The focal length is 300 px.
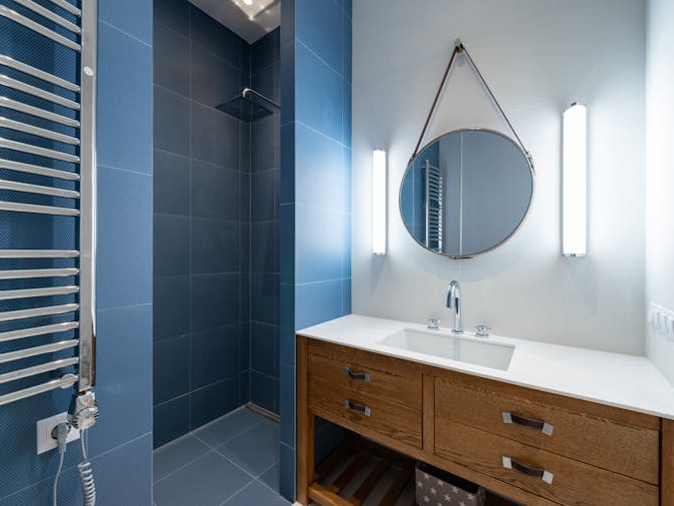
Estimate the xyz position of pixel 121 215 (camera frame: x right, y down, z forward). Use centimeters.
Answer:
(-66, -11, 90)

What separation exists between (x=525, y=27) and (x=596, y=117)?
1.77 ft

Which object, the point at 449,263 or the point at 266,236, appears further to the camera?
the point at 266,236

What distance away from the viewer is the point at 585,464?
0.89 m

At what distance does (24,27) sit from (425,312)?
1826mm

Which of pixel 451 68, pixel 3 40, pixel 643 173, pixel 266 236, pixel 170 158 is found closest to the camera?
pixel 3 40

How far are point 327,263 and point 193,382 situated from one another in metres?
1.30

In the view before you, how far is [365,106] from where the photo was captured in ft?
6.25

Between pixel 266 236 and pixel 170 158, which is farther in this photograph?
pixel 266 236

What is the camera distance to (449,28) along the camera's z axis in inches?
63.7

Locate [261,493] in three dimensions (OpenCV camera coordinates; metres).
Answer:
(-0.40, 1.25, 1.58)

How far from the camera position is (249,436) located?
206 cm

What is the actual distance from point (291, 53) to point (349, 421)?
1794 millimetres

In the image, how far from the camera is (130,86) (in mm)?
924

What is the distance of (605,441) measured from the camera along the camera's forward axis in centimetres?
86

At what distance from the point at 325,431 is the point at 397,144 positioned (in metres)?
1.72

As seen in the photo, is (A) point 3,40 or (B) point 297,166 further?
(B) point 297,166

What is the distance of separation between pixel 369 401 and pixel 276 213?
151 cm

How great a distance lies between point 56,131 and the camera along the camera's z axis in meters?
0.80

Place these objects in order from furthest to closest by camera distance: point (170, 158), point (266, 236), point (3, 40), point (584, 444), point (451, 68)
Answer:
point (266, 236)
point (170, 158)
point (451, 68)
point (584, 444)
point (3, 40)

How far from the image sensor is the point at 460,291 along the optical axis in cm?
154

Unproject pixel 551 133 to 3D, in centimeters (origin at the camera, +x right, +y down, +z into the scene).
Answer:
(95, -53, 138)

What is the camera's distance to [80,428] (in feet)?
2.42
